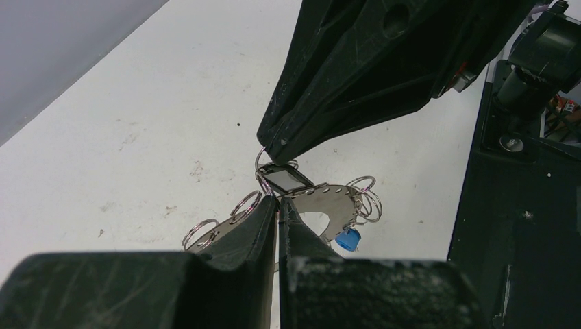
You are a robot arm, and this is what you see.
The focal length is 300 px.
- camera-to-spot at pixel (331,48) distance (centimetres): 11.6
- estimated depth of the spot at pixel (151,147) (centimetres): 47.4
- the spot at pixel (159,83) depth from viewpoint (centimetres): 55.4
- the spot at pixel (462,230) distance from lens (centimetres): 36.1
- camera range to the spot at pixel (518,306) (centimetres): 31.2
